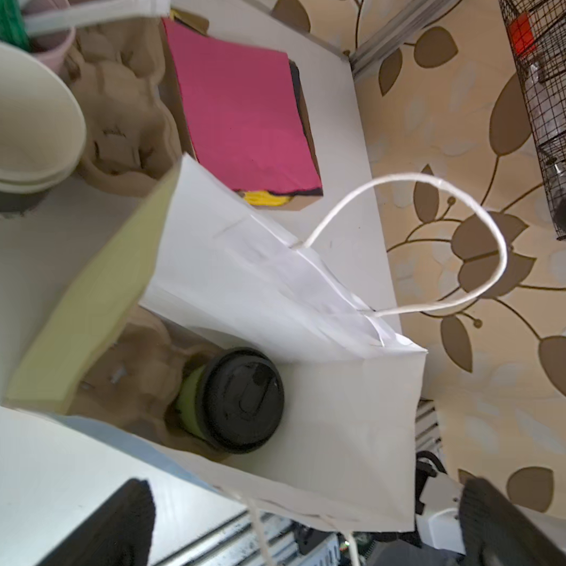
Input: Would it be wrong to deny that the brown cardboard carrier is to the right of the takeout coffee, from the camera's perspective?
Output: no
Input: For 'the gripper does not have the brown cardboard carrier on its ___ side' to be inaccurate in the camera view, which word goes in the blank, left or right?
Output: left
